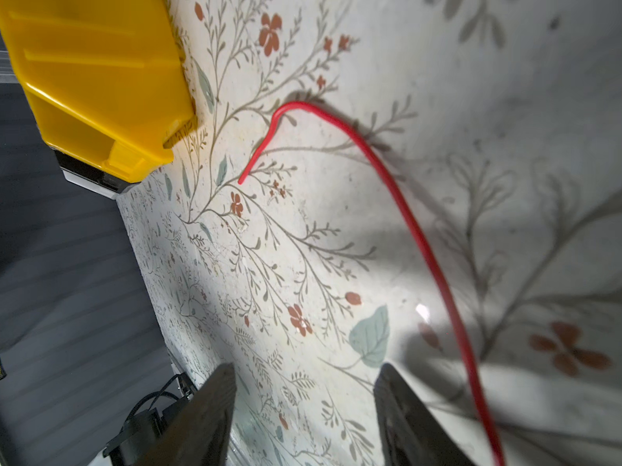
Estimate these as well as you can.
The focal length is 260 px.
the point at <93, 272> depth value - 69.3 cm
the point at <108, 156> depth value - 22.1 cm
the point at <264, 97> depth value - 11.5 cm
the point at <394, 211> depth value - 8.3 cm
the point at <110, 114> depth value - 13.5 cm
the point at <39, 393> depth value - 62.5 cm
